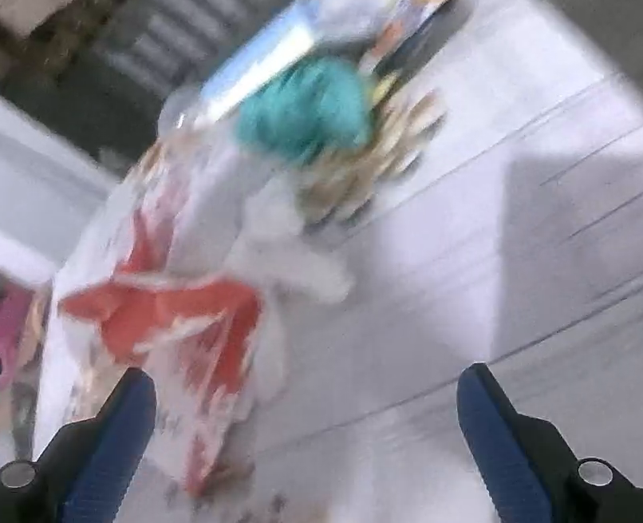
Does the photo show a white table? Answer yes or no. yes
